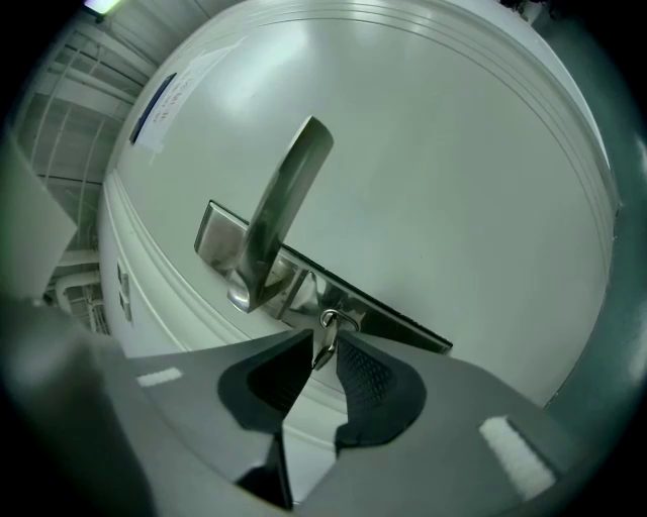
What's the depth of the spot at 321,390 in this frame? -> 15.6 cm
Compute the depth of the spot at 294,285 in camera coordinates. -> 13.8 cm
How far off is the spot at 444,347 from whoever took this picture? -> 13.6 cm
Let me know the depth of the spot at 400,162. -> 12.2 cm
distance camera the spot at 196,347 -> 16.0 cm
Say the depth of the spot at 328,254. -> 14.4 cm
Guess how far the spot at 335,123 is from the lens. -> 12.2 cm
